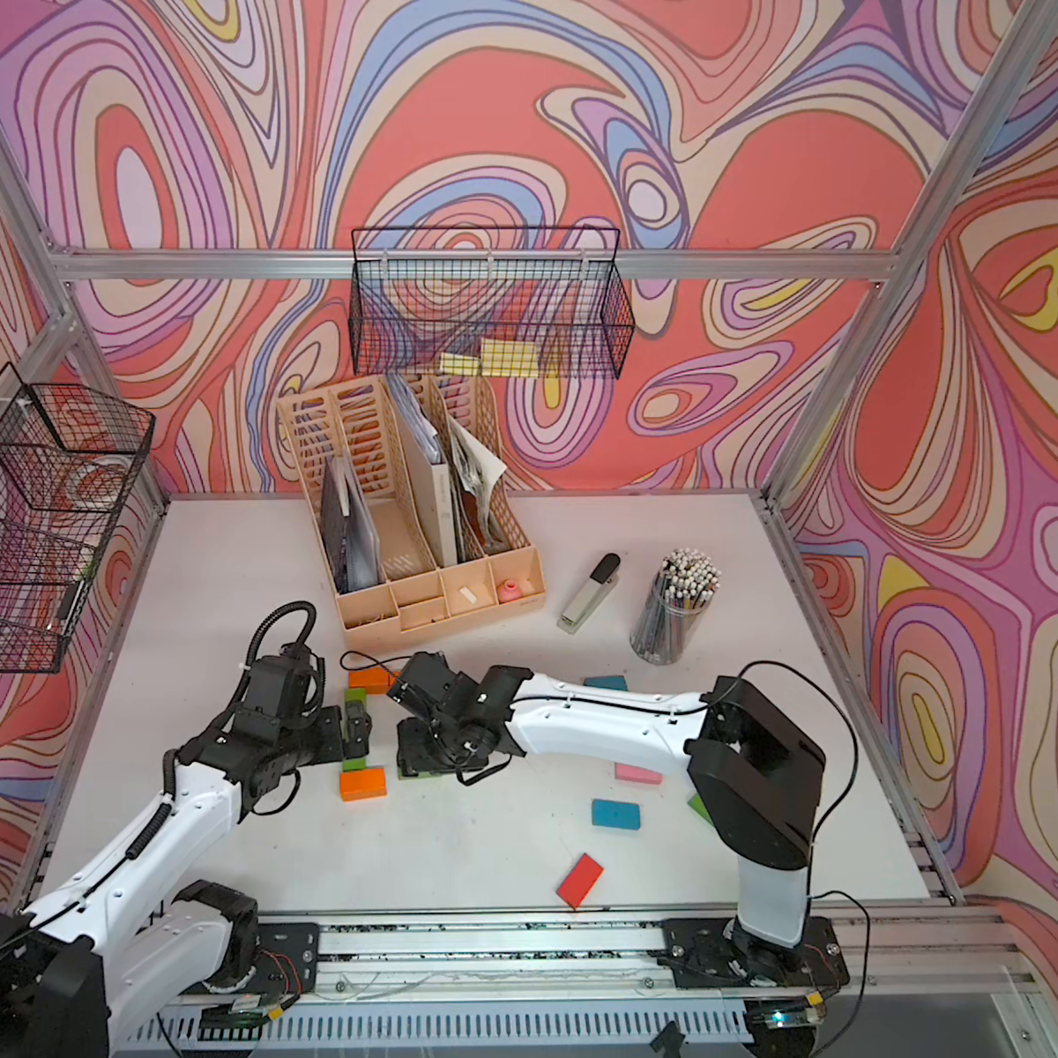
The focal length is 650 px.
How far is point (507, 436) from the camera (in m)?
1.181
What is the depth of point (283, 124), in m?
0.809
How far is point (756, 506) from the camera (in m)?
1.234
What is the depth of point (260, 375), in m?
1.074
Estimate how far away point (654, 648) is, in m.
0.983
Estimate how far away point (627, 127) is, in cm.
81.9
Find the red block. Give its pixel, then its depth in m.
(583, 875), 0.808 m
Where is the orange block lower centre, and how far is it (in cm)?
(366, 785), 87.8 cm
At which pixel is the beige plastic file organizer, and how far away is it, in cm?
(421, 525), 105.8 cm
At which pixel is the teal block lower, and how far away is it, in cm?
(624, 816), 85.1 cm
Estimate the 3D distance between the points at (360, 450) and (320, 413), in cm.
9.6
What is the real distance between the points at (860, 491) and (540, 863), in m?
0.761
